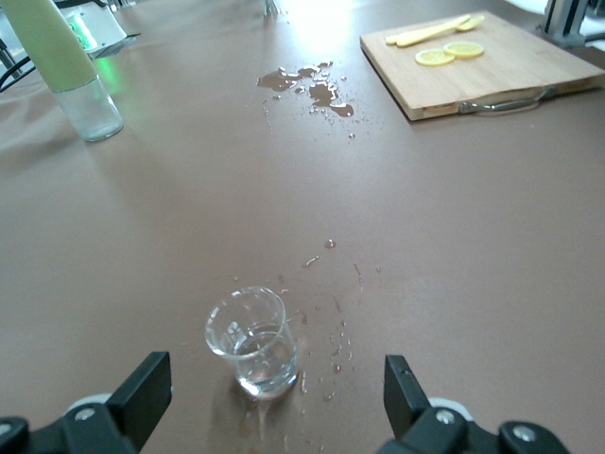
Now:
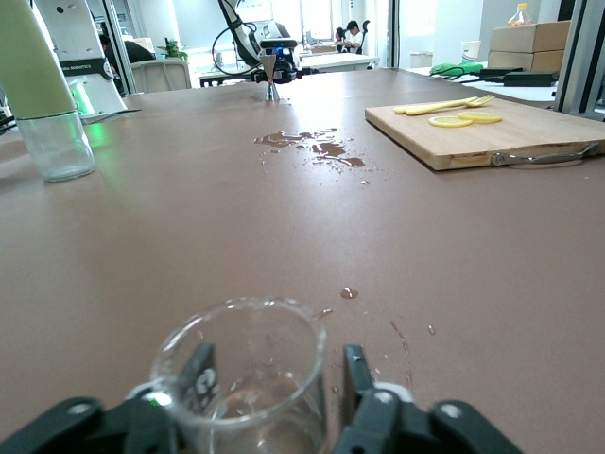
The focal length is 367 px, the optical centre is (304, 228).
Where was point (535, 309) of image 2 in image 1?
[446, 253]
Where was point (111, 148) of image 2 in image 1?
[128, 95]
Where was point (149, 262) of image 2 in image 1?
[193, 222]
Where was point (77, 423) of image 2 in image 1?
on the gripper
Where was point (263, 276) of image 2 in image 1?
[273, 232]
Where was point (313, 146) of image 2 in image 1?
[310, 88]
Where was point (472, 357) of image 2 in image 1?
[398, 286]
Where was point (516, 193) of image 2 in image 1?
[470, 146]
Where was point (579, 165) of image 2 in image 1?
[534, 109]
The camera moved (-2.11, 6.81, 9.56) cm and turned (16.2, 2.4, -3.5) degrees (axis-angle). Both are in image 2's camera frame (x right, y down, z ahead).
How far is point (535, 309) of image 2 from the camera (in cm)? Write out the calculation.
Same point in image 1: (446, 253)
Lens distortion: small
With the camera's turn undone = (446, 253) rotated by (-16.2, -2.4, 3.5) degrees = (432, 370)
Shift in x = 432 − 535 = -103 px
Pixels from centre = 432 − 304 = 128 px
Depth = (focal length × move right − pixels from centre × move ahead) ÷ shift = (367 × (-2.11) − 128 × 9.56) ÷ (-103) = (-774.37 − 1223.68) ÷ (-103) = -1998.05 ÷ (-103) = 19.4 cm
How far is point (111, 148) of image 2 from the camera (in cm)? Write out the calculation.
Same point in image 1: (128, 95)
Lens distortion: small
With the camera's turn undone = (128, 95) rotated by (-16.2, -2.4, 3.5) degrees = (125, 192)
Shift in y = 192 − 148 = 44 px
Pixels from centre = 192 − 228 = -36 px
Depth = (focal length × move down − pixels from centre × move ahead) ÷ shift = (367 × 6.81 − (-36) × 9.56) ÷ 44 = (2499.27 − (-344.16)) ÷ 44 = 2843.43 ÷ 44 = 64.6 cm
